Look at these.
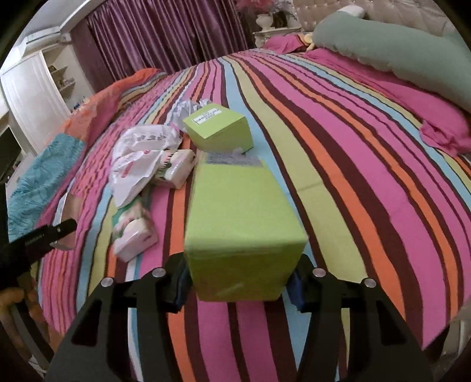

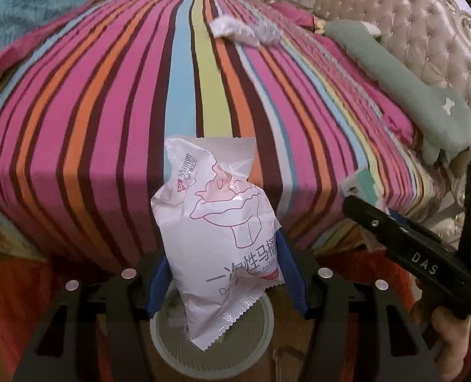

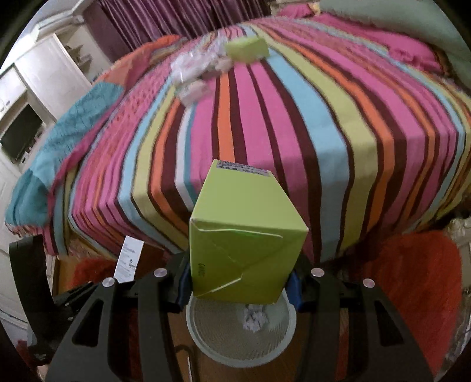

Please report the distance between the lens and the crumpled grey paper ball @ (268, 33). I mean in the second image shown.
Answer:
I'd say 13.4 inches.
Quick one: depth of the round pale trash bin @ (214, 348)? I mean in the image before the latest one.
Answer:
Somewhere near 15.4 inches.
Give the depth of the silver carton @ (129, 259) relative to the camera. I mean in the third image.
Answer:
I'd estimate 6.1 inches.
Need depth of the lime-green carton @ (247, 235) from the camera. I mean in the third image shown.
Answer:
I'd say 2.9 inches.
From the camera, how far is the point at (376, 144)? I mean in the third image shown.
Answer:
About 5.4 inches.
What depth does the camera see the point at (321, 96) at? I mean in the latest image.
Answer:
7.0 inches, roughly.
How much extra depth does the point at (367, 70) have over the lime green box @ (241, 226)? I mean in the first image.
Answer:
8.7 inches more distance.
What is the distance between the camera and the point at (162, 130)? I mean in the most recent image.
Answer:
Somewhere near 10.1 inches.
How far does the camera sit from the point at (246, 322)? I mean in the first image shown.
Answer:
It's about 4.3 inches away.
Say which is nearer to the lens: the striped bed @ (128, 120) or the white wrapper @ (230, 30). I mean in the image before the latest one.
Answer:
the striped bed
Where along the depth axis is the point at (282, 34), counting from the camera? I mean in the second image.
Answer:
The depth is 13.9 inches.
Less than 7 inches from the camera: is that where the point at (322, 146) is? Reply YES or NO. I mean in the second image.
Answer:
NO.
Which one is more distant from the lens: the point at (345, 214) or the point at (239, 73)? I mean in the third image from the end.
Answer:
The point at (239, 73) is the farther one.
